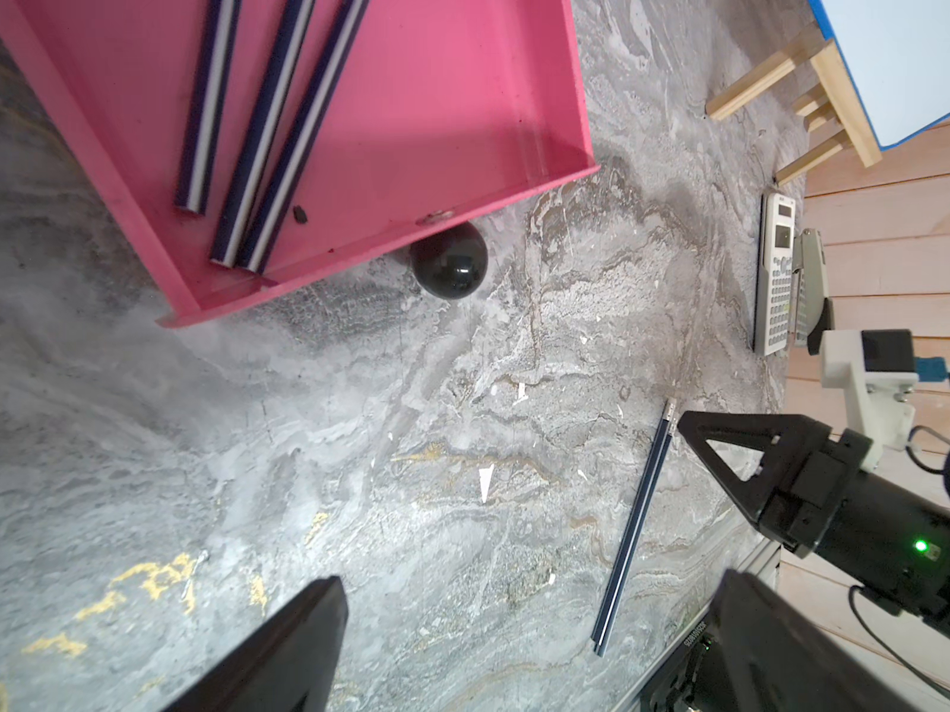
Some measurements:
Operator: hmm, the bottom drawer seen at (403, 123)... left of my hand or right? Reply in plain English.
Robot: With respect to the fingers, the bottom drawer seen at (403, 123) is located on the left.
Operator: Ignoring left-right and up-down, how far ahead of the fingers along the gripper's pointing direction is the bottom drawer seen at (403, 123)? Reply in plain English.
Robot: To be level with the bottom drawer seen at (403, 123), the gripper must still advance 115 mm.
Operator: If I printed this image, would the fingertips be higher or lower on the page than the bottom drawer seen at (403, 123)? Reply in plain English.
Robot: The fingertips are lower in the image.
